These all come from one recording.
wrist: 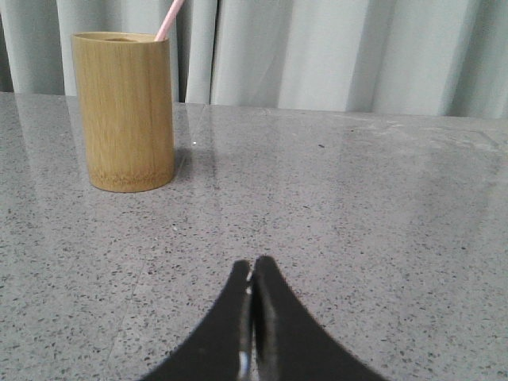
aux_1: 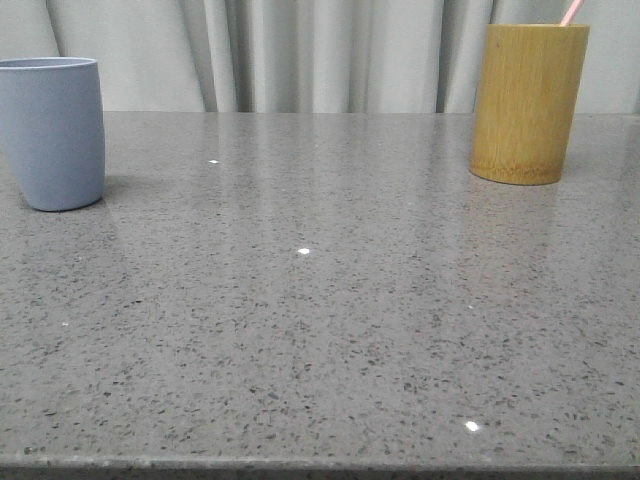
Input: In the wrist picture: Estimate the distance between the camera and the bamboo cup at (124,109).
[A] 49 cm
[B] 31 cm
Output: [B]
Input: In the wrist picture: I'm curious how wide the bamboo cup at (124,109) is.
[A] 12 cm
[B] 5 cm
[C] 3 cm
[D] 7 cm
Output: [D]
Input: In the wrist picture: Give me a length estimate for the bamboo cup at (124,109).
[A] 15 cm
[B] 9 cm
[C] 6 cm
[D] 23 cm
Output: [A]
